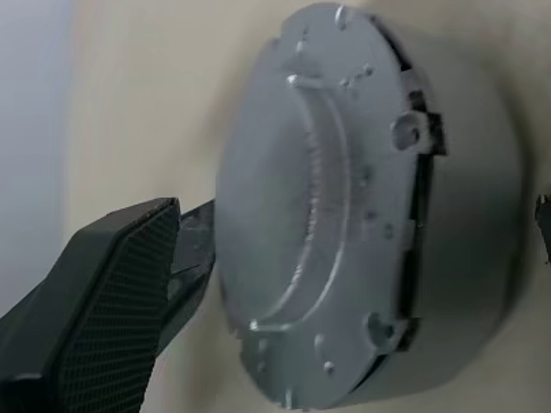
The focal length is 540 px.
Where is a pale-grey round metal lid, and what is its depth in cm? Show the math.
Location: (317, 177)
Edge pixels: (299, 406), (330, 4)
Apparent span = sqrt((330 - 299)**2 + (406 - 4)**2) = 403 px
Physical span ~ 7.6 cm
Distance from the camera = focal length * physical span / apparent span = 540 * 7.6 / 403 = 10.2 cm
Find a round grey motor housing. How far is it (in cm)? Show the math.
Location: (367, 195)
Edge pixels: (368, 14), (368, 400)
Apparent span = 400 - 14 = 386 px
Physical span ~ 6.6 cm
Distance from the camera = focal length * physical span / apparent span = 540 * 6.6 / 386 = 9.2 cm
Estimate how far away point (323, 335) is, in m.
0.10
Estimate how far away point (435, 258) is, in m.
0.09
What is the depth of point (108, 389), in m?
0.07
